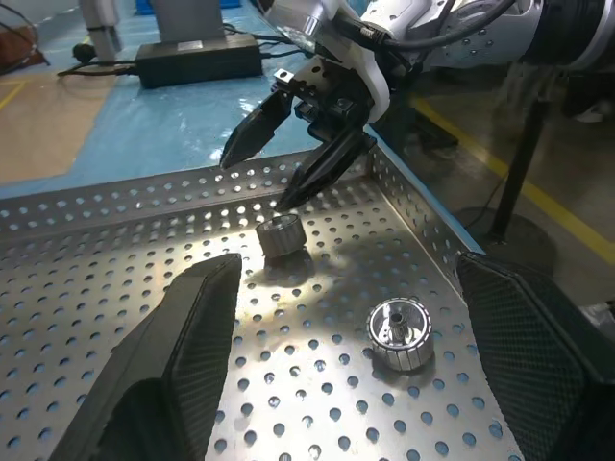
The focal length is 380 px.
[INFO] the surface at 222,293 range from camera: 0.09 m.
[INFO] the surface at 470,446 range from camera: 0.18 m.
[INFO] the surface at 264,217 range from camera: 0.32 m.
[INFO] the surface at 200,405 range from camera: 0.07 m.
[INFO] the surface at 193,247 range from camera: 0.30 m.
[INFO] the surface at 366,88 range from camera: 0.26 m.
